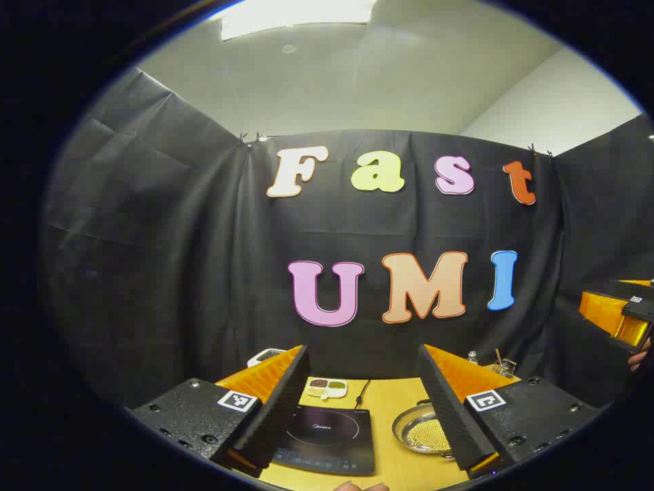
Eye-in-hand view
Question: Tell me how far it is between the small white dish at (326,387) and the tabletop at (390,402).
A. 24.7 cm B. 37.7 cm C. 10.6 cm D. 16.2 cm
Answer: A.

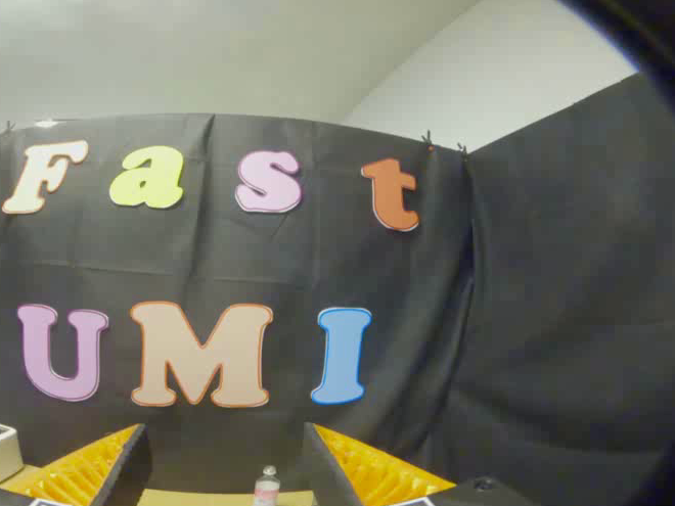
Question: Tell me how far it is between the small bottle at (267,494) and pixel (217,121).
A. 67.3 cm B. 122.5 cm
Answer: B.

